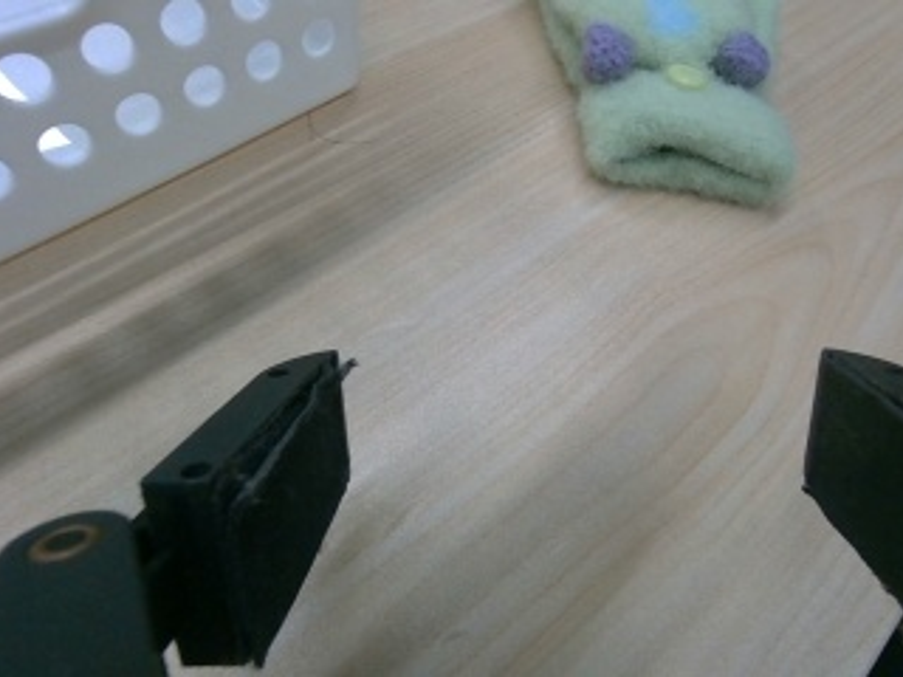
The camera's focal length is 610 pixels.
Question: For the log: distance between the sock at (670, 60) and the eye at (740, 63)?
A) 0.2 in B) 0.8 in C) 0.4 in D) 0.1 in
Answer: B

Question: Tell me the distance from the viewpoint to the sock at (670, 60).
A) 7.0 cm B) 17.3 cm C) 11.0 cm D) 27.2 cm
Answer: B

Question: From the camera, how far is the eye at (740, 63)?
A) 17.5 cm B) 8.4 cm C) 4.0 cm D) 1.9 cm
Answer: A

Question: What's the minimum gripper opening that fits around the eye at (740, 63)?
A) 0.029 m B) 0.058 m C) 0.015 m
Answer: C

